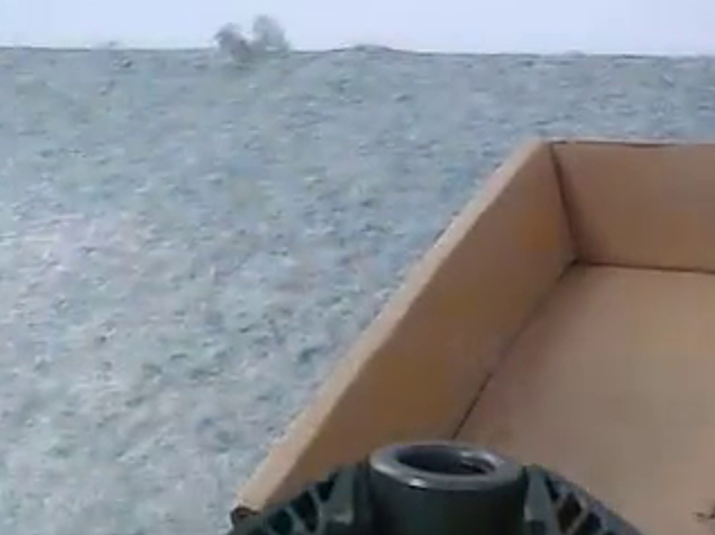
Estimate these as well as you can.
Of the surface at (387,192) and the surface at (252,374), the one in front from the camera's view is the surface at (252,374).
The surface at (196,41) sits 539 millimetres from the camera.
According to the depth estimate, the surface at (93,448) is 274 millimetres from the camera.
